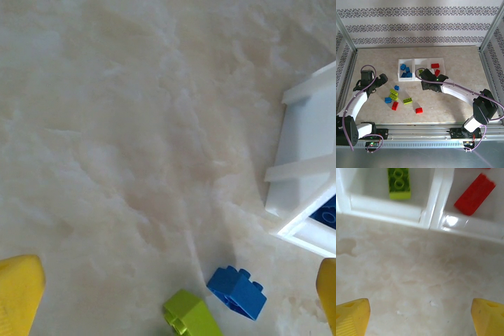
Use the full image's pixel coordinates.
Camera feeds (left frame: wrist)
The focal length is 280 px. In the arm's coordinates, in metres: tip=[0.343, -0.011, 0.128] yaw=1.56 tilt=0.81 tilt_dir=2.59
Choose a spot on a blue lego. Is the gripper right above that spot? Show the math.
Blue lego: at (237, 292)
Spot straight below the gripper: (102, 248)
Gap right in the image ≈ 0.091 m
Gap up in the image ≈ -0.031 m
Image right, in the arm's axes = (cos(yaw), sin(yaw)) = (cos(1.56), sin(1.56)) = (0.011, 1.000)
Image up, in the arm's axes = (-sin(yaw), cos(yaw)) = (-1.000, 0.011)
Move = gap right · image right + gap up · image up = 0.091 · (0.011, 1.000) + (-0.031) · (-1.000, 0.011) = (0.032, 0.091) m
Goal = tip + move = (0.343, -0.011) + (0.032, 0.091) = (0.375, 0.080) m
Distance to move = √(0.032² + 0.091²) = 0.096 m
Lined up (within 0.02 m)? 0.096 ≥ 0.02, so no
